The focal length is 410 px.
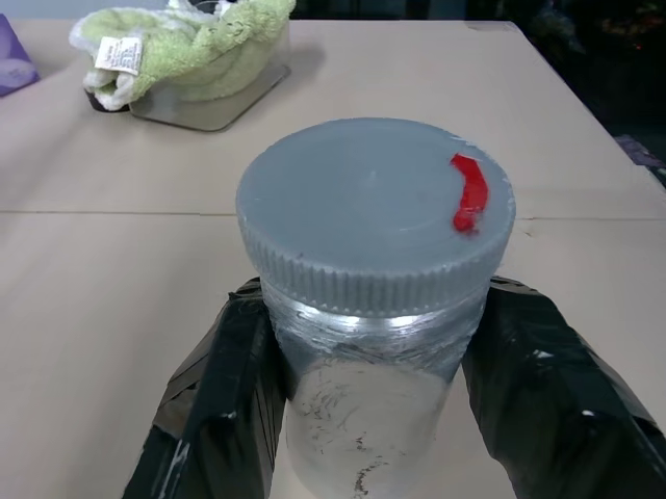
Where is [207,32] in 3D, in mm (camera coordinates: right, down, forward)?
(-85, -154, 290)

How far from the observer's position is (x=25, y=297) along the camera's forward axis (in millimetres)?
217

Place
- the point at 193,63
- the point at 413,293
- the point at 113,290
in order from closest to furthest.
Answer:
the point at 413,293 → the point at 113,290 → the point at 193,63

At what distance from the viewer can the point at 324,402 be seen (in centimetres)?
7.1

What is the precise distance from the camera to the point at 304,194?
6.3 cm

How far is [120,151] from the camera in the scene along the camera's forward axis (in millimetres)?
320

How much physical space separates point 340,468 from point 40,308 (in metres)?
0.20

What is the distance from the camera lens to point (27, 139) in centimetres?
33.2

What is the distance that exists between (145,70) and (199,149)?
0.215 feet

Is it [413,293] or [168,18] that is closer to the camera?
[413,293]

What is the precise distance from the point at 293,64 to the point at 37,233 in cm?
28.5

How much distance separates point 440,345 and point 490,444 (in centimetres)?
2.6

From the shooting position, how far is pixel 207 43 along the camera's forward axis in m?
0.29

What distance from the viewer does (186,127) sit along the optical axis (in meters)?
0.34

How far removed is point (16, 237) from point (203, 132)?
15.2 cm

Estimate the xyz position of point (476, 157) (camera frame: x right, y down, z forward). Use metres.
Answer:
(0.025, -0.015, 0.069)

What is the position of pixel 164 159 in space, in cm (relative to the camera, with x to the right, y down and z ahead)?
(-12.3, -6.8, 31.0)

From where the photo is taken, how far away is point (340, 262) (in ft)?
0.18

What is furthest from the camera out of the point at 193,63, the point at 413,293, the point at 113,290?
the point at 193,63

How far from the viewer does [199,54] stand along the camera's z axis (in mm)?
289

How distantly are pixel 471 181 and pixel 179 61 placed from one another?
0.28 metres

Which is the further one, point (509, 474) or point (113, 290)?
point (113, 290)
